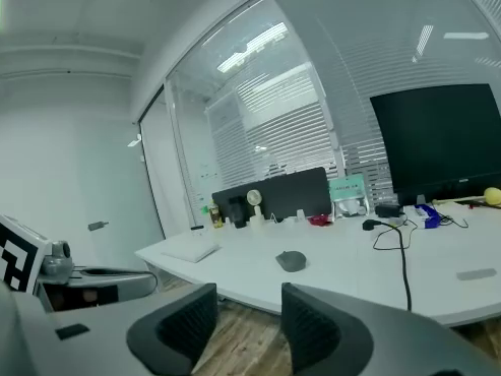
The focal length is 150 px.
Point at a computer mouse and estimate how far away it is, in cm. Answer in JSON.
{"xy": [293, 260], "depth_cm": 36.9}
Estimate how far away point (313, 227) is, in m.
0.634
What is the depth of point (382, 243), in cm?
33.6
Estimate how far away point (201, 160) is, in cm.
123.8
